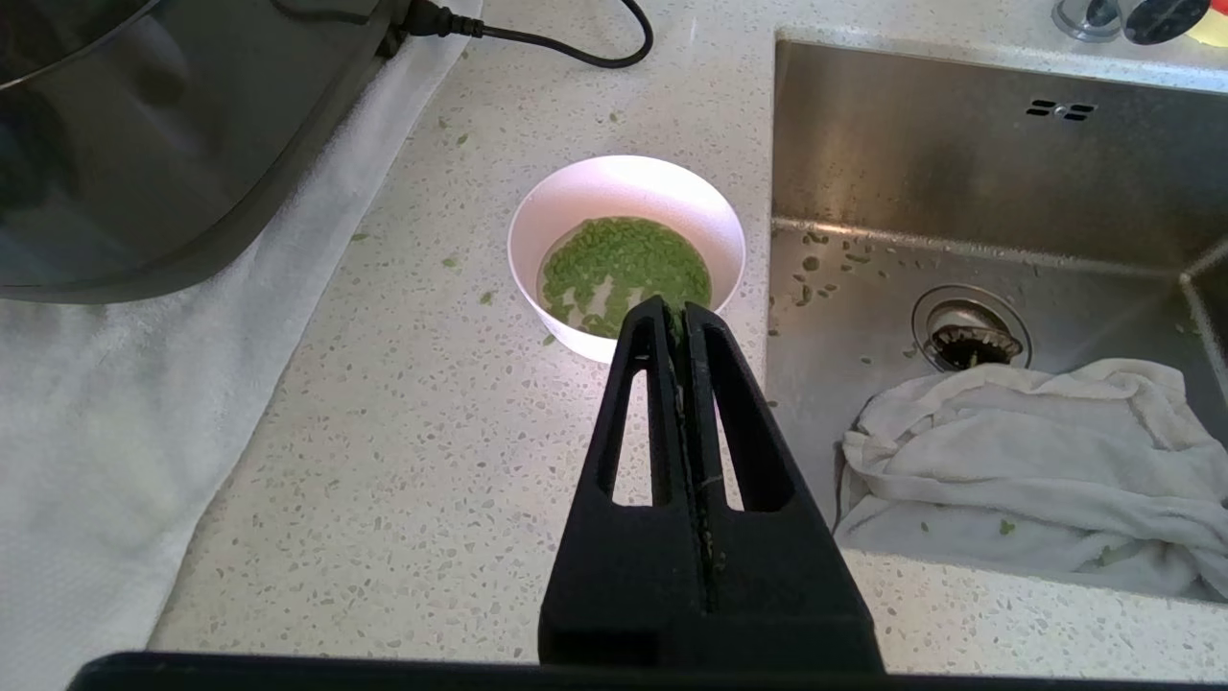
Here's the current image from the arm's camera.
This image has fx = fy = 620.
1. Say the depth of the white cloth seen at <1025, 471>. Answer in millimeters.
around 528 mm
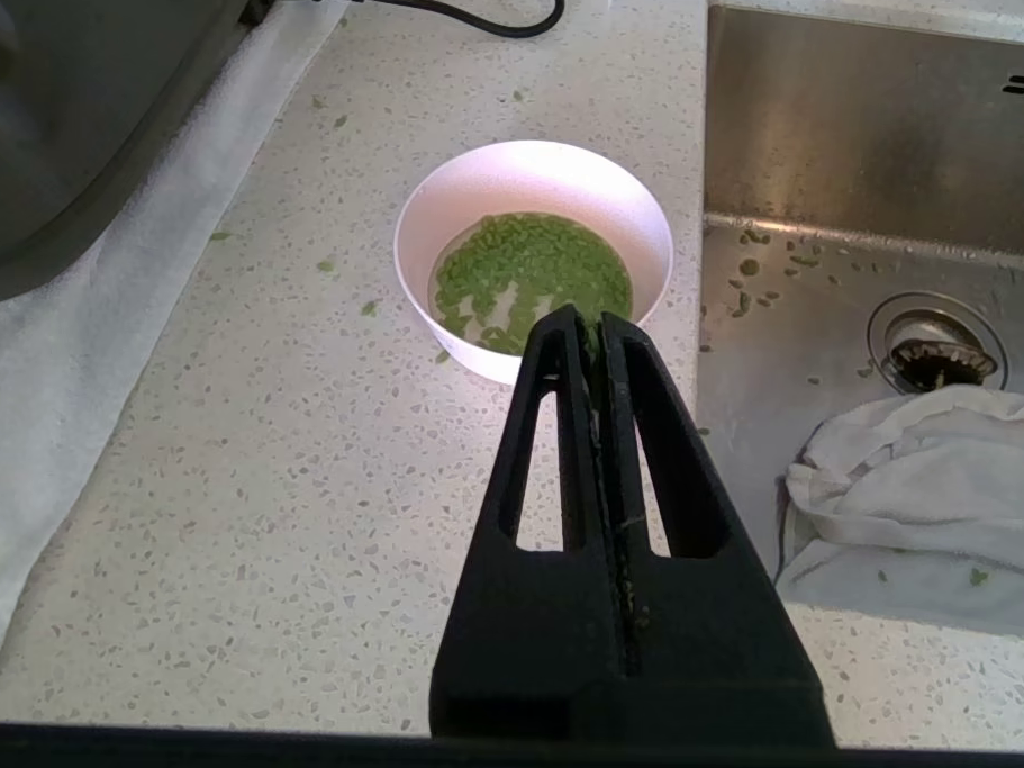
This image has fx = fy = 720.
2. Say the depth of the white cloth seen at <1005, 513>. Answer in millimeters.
around 527 mm
